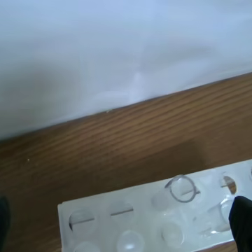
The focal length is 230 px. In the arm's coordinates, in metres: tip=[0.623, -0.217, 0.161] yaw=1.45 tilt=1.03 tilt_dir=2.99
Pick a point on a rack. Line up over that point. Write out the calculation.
Rack: at (179, 217)
Spot straight below the gripper: (113, 233)
Offset right in the image ≈ 0.048 m
Offset up in the image ≈ 0.013 m
Image right, in the arm's axes = (cos(yaw), sin(yaw)) = (cos(1.45), sin(1.45)) = (0.121, 0.993)
Image up, in the arm's axes = (-sin(yaw), cos(yaw)) = (-0.993, 0.121)
Move = offset right * image right + offset up * image up = 0.048 * (0.121, 0.993) + 0.013 * (-0.993, 0.121) = (-0.007, 0.049) m
Target = tip + move = (0.623, -0.217) + (-0.007, 0.049) = (0.616, -0.168) m
Length of the move = sqrt((-0.007)^2 + 0.049^2) = 0.049 m
Lined up to begin with (within 0.02 m)? 0.049 >= 0.02, so no
